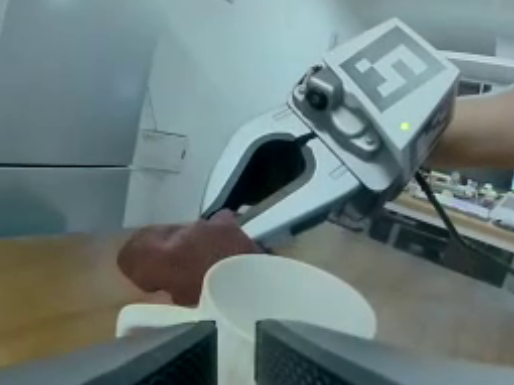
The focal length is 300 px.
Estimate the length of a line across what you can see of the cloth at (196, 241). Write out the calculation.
True size ≈ 7.4 cm
Opposite edges: (140, 289), (231, 212)
Size in pixels = √((231 − 140)² + (289 − 212)²) = 119 px
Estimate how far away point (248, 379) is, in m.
0.107
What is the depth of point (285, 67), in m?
2.078
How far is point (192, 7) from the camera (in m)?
1.322
